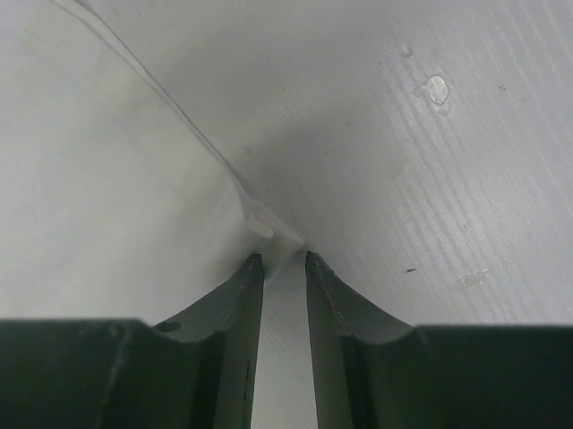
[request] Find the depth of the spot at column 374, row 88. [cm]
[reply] 12.6
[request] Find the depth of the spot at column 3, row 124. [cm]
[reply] 15.7
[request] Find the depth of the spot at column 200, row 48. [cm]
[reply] 13.3
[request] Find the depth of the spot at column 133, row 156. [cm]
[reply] 15.0
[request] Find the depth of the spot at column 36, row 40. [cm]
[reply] 14.3
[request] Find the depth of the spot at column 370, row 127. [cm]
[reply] 13.0
